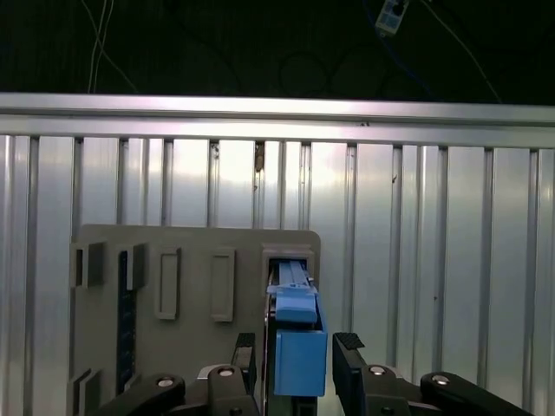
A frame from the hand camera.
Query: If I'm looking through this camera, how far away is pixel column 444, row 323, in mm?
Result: 298 mm
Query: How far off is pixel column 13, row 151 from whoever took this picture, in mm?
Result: 302 mm
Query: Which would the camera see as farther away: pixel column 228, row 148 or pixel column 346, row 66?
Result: pixel column 346, row 66
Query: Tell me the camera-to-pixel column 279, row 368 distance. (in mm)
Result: 139 mm
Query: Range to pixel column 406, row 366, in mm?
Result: 299 mm
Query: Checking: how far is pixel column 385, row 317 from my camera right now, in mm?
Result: 299 mm
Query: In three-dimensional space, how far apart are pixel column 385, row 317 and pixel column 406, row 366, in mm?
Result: 47 mm
